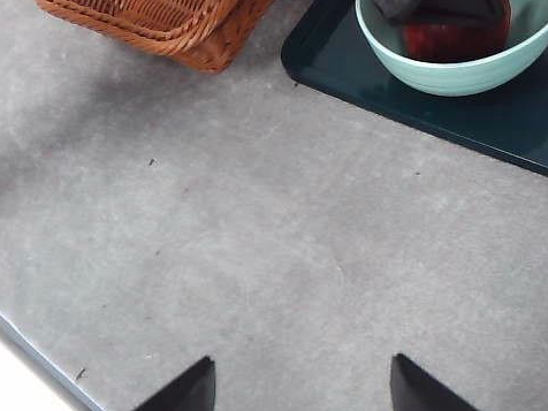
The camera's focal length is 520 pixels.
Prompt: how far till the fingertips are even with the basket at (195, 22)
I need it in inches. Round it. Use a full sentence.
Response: The basket at (195, 22) lies ahead of the gripper tips, along the gripper axis, by 10 inches.

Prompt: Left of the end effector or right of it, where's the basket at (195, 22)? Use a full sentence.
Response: With the gripper as reference, the basket at (195, 22) sits to the left.

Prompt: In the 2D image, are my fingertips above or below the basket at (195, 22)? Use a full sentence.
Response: In the 2D image, the fingertips are below the basket at (195, 22).

